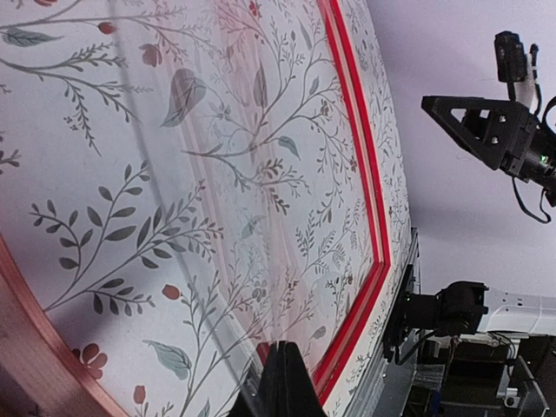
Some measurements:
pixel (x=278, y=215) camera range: 0.19 m
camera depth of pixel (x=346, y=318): 0.28 m
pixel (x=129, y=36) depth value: 0.10 m
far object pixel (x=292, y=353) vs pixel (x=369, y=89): pixel (x=369, y=89)
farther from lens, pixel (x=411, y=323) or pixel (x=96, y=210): pixel (x=411, y=323)
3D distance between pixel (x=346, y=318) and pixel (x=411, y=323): 0.25 m
